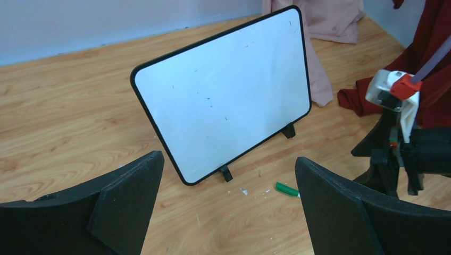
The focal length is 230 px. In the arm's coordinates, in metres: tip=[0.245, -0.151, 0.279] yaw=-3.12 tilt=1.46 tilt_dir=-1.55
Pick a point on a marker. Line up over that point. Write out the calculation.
Marker: at (282, 188)
Spot straight below the gripper: (221, 233)
Gap right in the picture ≈ 0.107 m
Gap up in the picture ≈ 0.076 m
Picture right, in the arm's axes = (cos(yaw), sin(yaw)) = (cos(-3.12), sin(-3.12)) = (-1.000, -0.022)
Picture up, in the arm's axes = (-sin(yaw), cos(yaw)) = (0.022, -1.000)
Move = gap right × picture right + gap up × picture up = 0.107 × (-1.000, -0.022) + 0.076 × (0.022, -1.000) = (-0.105, -0.078) m
Goal = tip + move = (0.245, -0.151) + (-0.105, -0.078) = (0.140, -0.229) m
Length of the move = √((-0.105)² + (-0.078)²) = 0.131 m
Already lined up (within 0.02 m)? 0.131 ≥ 0.02, so no
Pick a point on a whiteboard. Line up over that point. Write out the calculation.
Whiteboard: at (223, 91)
Spot straight below the gripper: (221, 233)
Gap right in the picture ≈ -0.006 m
Gap up in the picture ≈ 0.181 m
Picture right, in the arm's axes = (cos(yaw), sin(yaw)) = (cos(-3.12), sin(-3.12)) = (-1.000, -0.022)
Picture up, in the arm's axes = (-sin(yaw), cos(yaw)) = (0.022, -1.000)
Move = gap right × picture right + gap up × picture up = -0.006 × (-1.000, -0.022) + 0.181 × (0.022, -1.000) = (0.010, -0.181) m
Goal = tip + move = (0.245, -0.151) + (0.010, -0.181) = (0.255, -0.332) m
Length of the move = √(0.010² + (-0.181)²) = 0.181 m
Already lined up (within 0.02 m)? 0.181 ≥ 0.02, so no
